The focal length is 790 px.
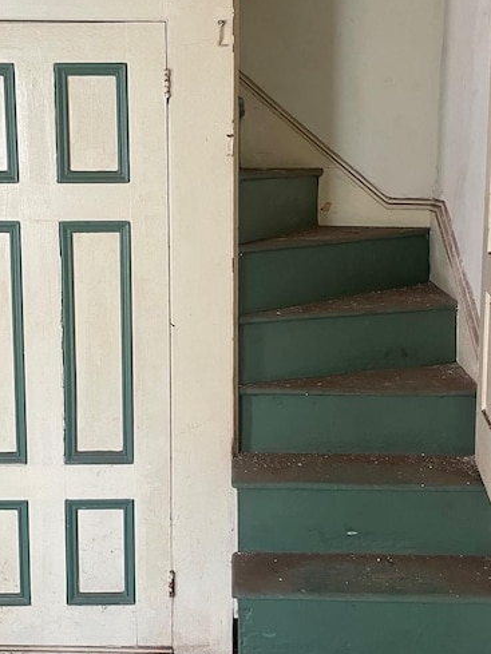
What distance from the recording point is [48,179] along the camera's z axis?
7.42 ft

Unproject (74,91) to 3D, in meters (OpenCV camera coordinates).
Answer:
(-0.49, -0.68, 2.22)

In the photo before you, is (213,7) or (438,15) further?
(438,15)

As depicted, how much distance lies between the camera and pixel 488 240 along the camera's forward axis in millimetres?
2145

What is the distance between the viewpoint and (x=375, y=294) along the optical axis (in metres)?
2.85

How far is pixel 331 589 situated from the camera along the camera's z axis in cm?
211

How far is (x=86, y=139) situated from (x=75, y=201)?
18 cm

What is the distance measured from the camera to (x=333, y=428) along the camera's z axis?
7.96 feet

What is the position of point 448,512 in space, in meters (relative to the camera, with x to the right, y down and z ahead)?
(0.56, 0.51, 2.26)

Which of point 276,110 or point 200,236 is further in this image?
point 276,110

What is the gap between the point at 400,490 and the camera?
7.33ft

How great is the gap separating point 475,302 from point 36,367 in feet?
4.52

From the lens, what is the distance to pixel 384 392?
2.39 metres

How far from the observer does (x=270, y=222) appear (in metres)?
2.91

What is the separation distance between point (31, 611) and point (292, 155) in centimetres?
191

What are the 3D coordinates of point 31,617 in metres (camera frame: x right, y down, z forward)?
(-0.66, 0.89, 2.47)

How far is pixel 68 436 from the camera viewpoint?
2.39 m

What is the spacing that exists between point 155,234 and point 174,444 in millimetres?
634

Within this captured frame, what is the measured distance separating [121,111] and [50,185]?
0.97ft

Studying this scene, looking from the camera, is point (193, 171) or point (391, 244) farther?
point (391, 244)

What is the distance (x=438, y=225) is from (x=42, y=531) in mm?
1778
